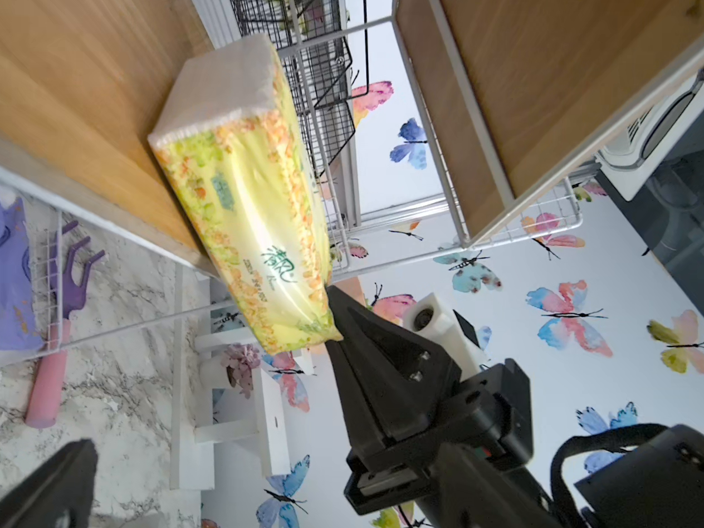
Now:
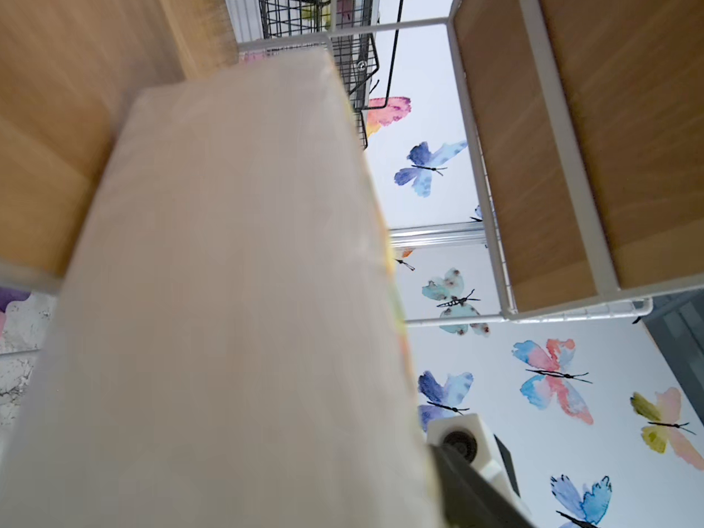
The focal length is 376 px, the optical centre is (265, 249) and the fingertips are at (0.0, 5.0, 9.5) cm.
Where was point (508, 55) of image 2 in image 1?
[433, 41]
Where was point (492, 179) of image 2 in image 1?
[440, 140]
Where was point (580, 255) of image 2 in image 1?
[492, 182]
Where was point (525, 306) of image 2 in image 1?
[473, 233]
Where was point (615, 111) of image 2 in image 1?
[492, 76]
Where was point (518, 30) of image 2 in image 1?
[434, 23]
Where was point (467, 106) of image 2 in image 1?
[415, 84]
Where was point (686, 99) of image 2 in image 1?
[521, 65]
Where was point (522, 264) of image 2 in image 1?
[469, 202]
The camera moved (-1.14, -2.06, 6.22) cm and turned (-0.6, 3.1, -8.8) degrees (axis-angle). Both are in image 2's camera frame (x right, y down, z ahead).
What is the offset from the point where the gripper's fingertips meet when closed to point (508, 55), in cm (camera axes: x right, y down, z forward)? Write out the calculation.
In image 1: (433, 41)
Lens distortion: small
Without the rotation = (433, 41) rotated by (0.6, -3.1, 8.8) degrees = (439, 67)
Parallax in x = 439 - 508 = -69 px
Pixels from centre = 439 - 265 = 174 px
Depth = (focal length × move right - pixels from centre × move ahead) / parallax = (376 × (-1.14) - 174 × 6.22) / (-69) = (-428.64 - 1082.28) / (-69) = -1510.92 / (-69) = 21.9 cm
Right of the camera ≈ 14.1 cm
Down from the camera ≈ -10.6 cm
Offset = (right, down, depth) - fingertips = (14.1, -10.6, 21.9) - (0.0, 5.0, 9.5) = (14.1, -15.6, 12.4) cm
If I closed now, would that point be between the fingertips? no
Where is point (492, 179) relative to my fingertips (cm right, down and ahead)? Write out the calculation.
In image 1: (440, 140)
Lens distortion: small
Without the rotation = (440, 140) rotated by (0.6, -3.1, 8.8) degrees = (431, 164)
Parallax in x = 431 - 492 = -61 px
Pixels from centre = 431 - 265 = 166 px
Depth = (focal length × move right - pixels from centre × move ahead) / parallax = (376 × (-1.14) - 166 × 6.22) / (-61) = (-428.64 - 1032.52) / (-61) = -1461.16 / (-61) = 24.0 cm
Right of the camera ≈ 14.5 cm
Down from the camera ≈ -4.2 cm
Offset = (right, down, depth) - fingertips = (14.5, -4.2, 24.0) - (0.0, 5.0, 9.5) = (14.5, -9.2, 14.5) cm
If I closed now, would that point be between the fingertips? no
